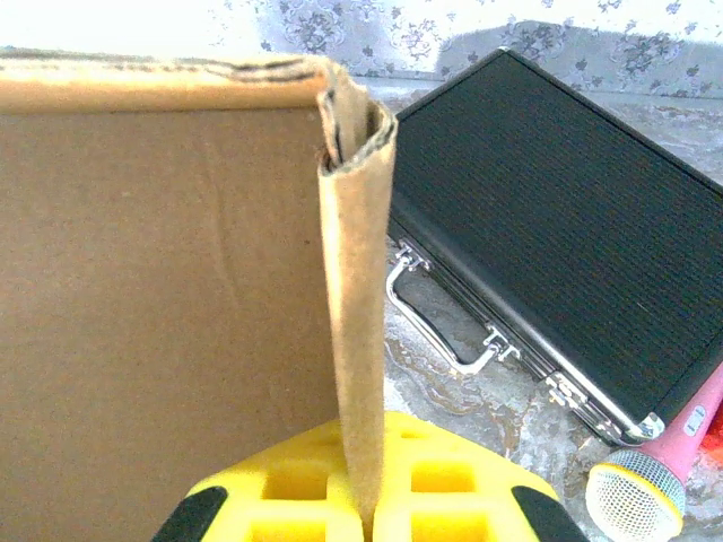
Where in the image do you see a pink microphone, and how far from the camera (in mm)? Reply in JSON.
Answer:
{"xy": [650, 480], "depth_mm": 260}

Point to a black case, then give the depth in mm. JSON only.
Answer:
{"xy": [565, 203], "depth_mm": 329}

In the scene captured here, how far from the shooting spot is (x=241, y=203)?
0.08 m

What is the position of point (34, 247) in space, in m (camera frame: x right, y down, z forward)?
(-0.065, -0.005, 0.087)

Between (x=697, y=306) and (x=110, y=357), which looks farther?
(x=697, y=306)

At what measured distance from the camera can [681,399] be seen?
26.7 centimetres

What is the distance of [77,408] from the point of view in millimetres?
108

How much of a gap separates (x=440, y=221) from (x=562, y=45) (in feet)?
0.93

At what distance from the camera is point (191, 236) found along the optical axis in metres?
0.08

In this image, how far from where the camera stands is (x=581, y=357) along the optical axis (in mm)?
276

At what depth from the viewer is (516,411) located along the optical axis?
0.33 meters

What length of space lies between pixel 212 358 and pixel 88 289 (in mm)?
29

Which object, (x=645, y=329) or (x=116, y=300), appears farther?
(x=645, y=329)

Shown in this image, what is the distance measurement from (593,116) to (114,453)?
1.324 ft

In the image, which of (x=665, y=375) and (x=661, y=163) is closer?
(x=665, y=375)

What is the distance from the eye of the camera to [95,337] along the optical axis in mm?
97

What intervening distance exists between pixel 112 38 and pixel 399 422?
1.957 ft

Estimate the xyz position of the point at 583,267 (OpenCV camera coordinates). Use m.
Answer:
(0.153, -0.003, 0.304)

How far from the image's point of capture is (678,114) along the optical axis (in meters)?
0.46

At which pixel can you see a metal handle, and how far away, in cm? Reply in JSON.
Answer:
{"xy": [435, 322], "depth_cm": 35.8}
